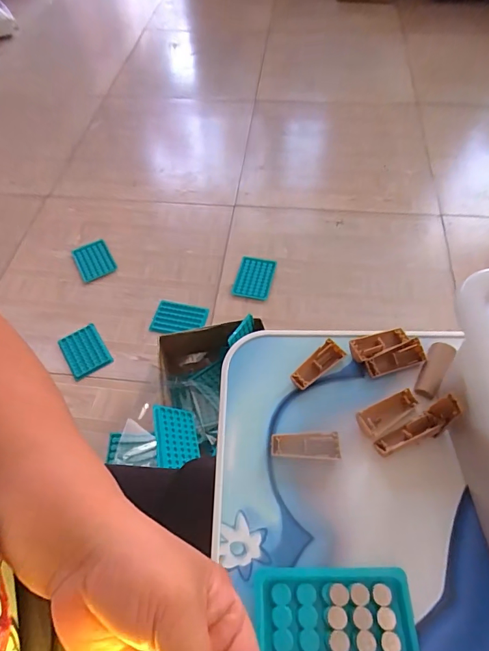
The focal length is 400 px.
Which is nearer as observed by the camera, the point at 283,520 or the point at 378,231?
the point at 283,520

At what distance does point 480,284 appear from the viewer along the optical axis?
0.781 ft

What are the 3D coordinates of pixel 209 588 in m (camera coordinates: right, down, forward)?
(-0.018, 0.139, 0.212)

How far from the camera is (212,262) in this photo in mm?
1118

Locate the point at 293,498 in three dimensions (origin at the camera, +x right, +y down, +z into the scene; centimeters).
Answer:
(3.5, 12.3, 28.5)

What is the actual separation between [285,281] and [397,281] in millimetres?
308

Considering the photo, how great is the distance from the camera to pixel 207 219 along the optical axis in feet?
4.290

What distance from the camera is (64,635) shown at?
0.199 meters

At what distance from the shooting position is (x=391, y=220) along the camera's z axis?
1.225 m

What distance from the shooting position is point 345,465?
297mm

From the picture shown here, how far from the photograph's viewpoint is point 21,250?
1177mm

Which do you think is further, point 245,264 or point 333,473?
point 245,264

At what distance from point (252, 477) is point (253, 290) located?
796 millimetres

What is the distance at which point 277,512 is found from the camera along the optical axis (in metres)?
0.281

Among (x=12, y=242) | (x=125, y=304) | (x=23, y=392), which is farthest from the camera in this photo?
(x=12, y=242)

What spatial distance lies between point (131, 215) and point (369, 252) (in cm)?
71.5

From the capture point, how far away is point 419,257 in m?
1.112

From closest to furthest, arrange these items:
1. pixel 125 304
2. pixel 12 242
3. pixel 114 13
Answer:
pixel 125 304, pixel 12 242, pixel 114 13

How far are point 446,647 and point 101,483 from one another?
0.226 m

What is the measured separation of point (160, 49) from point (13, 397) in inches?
97.00

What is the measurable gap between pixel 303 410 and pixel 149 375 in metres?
0.657

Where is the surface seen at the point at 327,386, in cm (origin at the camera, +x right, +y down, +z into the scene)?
(6.9, 5.0, 33.3)

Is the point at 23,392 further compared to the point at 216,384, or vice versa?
the point at 216,384
